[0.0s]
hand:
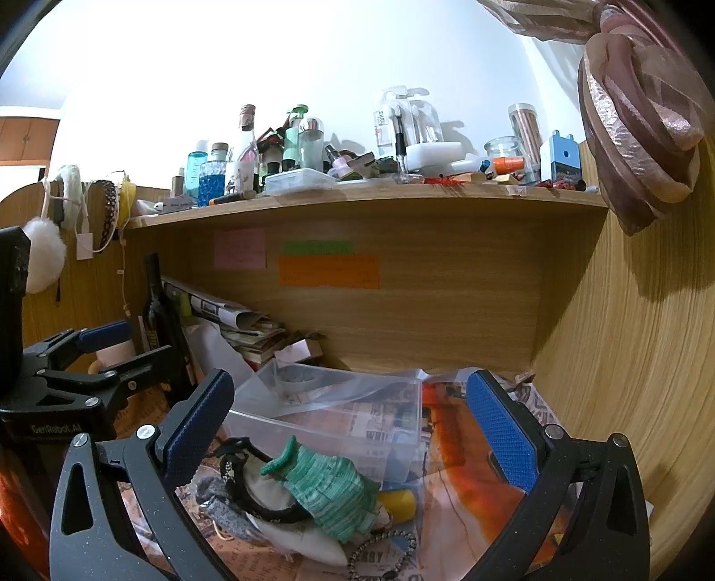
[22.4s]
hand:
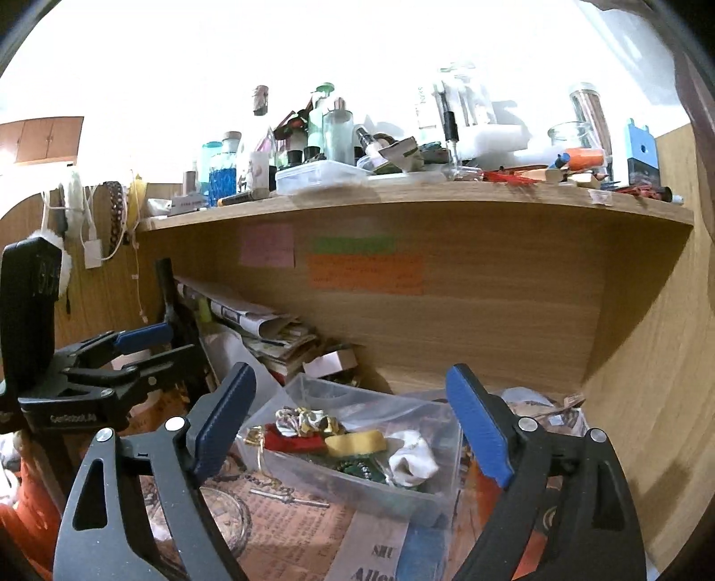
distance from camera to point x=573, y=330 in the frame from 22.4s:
13 in
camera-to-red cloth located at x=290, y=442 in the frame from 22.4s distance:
11 in
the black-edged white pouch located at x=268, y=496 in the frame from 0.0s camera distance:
8 in
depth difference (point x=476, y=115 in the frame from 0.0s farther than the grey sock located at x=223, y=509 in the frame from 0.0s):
8 in
